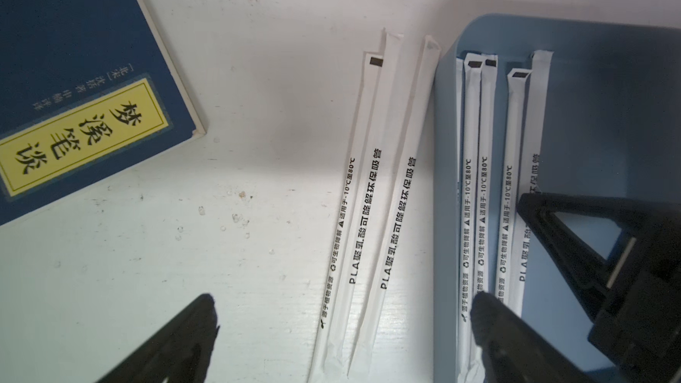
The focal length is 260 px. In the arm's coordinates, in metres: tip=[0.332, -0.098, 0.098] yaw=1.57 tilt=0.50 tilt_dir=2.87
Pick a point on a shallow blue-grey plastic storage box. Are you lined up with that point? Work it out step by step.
Shallow blue-grey plastic storage box: at (623, 133)
Where the gripper would land: (333, 238)
Gap right in the picture ≈ 0.240 m
Gap up in the picture ≈ 0.072 m
Picture right, in the arm's axes = (cos(yaw), sin(yaw)) = (cos(1.57), sin(1.57)) = (0.001, 1.000)
Picture up, in the arm's axes = (-sin(yaw), cos(yaw)) = (-1.000, 0.001)
Move = gap right × picture right + gap up × picture up = 0.240 × (0.001, 1.000) + 0.072 × (-1.000, 0.001) = (-0.072, 0.240) m
Goal = tip + move = (0.332, -0.098) + (-0.072, 0.240) = (0.260, 0.142) m
Length of the move = √((-0.072)² + 0.240²) = 0.251 m
Lined up (within 0.02 m)? 0.251 ≥ 0.02, so no
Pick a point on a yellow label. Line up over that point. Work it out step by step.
Yellow label: at (59, 145)
Where the gripper would land: (333, 238)
Gap right in the picture ≈ -0.161 m
Gap up in the picture ≈ 0.061 m
Picture right, in the arm's axes = (cos(yaw), sin(yaw)) = (cos(1.57), sin(1.57)) = (0.001, 1.000)
Picture up, in the arm's axes = (-sin(yaw), cos(yaw)) = (-1.000, 0.001)
Move = gap right × picture right + gap up × picture up = -0.161 × (0.001, 1.000) + 0.061 × (-1.000, 0.001) = (-0.061, -0.161) m
Goal = tip + move = (0.332, -0.098) + (-0.061, -0.161) = (0.271, -0.259) m
Length of the move = √((-0.061)² + (-0.161)²) = 0.172 m
Lined up already (within 0.02 m)? 0.172 ≥ 0.02, so no
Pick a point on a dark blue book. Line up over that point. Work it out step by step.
Dark blue book: at (89, 106)
Where the gripper would land: (333, 238)
Gap right in the picture ≈ -0.145 m
Gap up in the picture ≈ 0.082 m
Picture right, in the arm's axes = (cos(yaw), sin(yaw)) = (cos(1.57), sin(1.57)) = (0.001, 1.000)
Picture up, in the arm's axes = (-sin(yaw), cos(yaw)) = (-1.000, 0.001)
Move = gap right × picture right + gap up × picture up = -0.145 × (0.001, 1.000) + 0.082 × (-1.000, 0.001) = (-0.082, -0.145) m
Goal = tip + move = (0.332, -0.098) + (-0.082, -0.145) = (0.250, -0.243) m
Length of the move = √((-0.082)² + (-0.145)²) = 0.167 m
Lined up already (within 0.02 m)? 0.167 ≥ 0.02, so no
